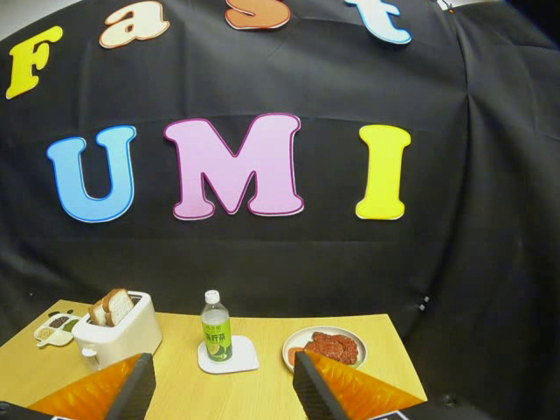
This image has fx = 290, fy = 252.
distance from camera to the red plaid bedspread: not in view
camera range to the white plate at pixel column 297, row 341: 64.3cm
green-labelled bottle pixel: column 216, row 327
